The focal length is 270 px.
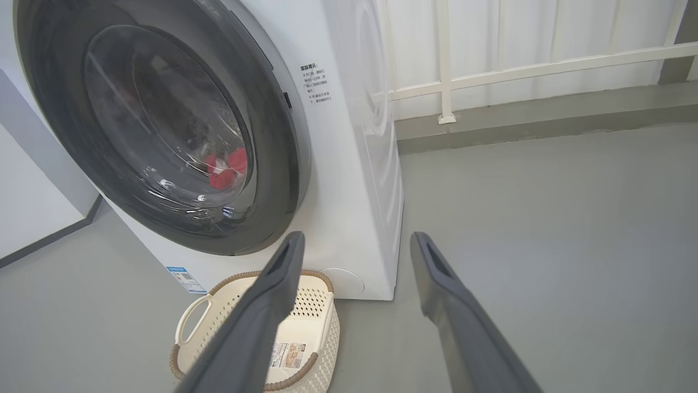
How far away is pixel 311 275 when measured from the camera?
528mm

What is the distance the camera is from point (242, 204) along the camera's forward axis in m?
0.433

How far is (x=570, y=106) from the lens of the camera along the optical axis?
991 mm

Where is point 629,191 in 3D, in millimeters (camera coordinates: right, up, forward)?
(730, 12, 664)

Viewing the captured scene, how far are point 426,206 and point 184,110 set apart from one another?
669 mm

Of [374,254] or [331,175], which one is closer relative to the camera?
[331,175]

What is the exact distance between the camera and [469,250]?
25.32 inches

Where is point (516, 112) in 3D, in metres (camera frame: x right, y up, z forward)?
(0.671, 0.331, 1.049)

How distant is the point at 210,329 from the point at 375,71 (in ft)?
1.972

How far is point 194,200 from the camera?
1.679 ft

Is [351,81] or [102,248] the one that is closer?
[351,81]

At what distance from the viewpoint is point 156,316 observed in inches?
28.30

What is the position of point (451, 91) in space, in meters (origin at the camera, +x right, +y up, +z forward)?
(0.419, 0.423, 1.075)

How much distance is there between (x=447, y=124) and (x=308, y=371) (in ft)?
3.372

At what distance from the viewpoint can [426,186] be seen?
911 mm

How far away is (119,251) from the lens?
42.17 inches

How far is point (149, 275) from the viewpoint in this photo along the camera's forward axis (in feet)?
2.903

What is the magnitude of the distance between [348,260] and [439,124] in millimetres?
827

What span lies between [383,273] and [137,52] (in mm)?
556

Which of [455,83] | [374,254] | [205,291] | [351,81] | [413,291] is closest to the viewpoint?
[351,81]

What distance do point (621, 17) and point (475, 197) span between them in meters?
0.816

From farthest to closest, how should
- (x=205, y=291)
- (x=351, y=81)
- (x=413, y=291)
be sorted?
1. (x=205, y=291)
2. (x=413, y=291)
3. (x=351, y=81)

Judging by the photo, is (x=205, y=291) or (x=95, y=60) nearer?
(x=95, y=60)
